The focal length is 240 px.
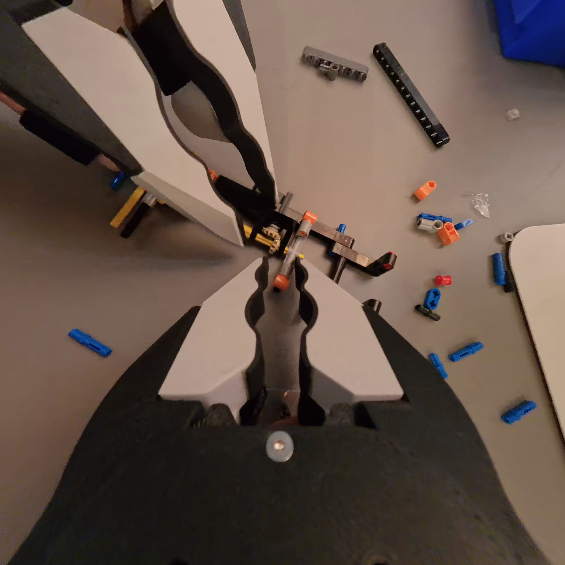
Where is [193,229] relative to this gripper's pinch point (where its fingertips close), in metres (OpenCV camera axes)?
(-0.060, -0.020, 0.006)

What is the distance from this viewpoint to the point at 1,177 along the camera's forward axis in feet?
0.492

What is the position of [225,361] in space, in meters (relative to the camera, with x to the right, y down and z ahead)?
(-0.017, 0.024, 0.072)

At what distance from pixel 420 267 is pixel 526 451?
13.5cm

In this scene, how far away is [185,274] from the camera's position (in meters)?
0.152

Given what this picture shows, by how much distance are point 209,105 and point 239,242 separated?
0.071 meters

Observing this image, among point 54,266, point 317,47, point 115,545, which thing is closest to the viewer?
point 115,545

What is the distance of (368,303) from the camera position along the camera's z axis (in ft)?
0.519

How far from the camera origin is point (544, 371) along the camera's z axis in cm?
16.3

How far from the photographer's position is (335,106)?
19.1 cm

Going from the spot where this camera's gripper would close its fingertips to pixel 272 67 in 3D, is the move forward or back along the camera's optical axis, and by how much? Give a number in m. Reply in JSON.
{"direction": "forward", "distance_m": 0.038}

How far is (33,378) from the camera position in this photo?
13.1 centimetres

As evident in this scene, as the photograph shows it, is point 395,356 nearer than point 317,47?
Yes

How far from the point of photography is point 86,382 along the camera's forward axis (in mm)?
134

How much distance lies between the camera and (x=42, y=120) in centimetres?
8.7

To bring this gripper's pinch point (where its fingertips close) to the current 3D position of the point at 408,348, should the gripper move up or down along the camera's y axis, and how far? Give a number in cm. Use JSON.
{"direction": "down", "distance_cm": 3.6}

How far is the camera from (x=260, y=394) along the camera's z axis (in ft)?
0.462

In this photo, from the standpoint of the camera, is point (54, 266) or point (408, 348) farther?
point (54, 266)

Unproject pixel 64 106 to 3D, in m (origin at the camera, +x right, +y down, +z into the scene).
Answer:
(-0.065, -0.053, 0.071)

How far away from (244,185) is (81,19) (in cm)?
10.5

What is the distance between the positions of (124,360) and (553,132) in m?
0.385

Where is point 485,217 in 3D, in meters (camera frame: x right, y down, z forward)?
(0.160, -0.051, 0.186)

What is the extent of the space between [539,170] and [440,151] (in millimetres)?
89

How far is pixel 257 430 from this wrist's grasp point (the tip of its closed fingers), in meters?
0.111

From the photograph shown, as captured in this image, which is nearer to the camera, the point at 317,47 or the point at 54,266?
the point at 54,266

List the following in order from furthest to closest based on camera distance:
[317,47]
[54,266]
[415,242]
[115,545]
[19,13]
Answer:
[317,47] → [415,242] → [54,266] → [19,13] → [115,545]
